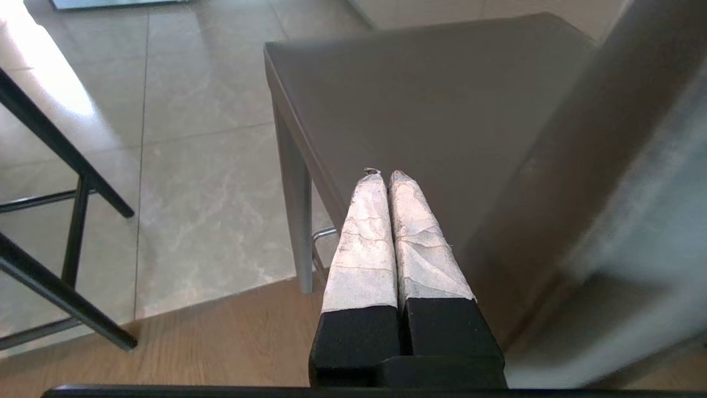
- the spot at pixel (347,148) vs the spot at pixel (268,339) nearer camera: The spot at pixel (347,148).
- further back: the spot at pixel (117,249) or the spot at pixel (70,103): The spot at pixel (70,103).
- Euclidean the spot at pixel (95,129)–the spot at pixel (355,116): 121.2cm.
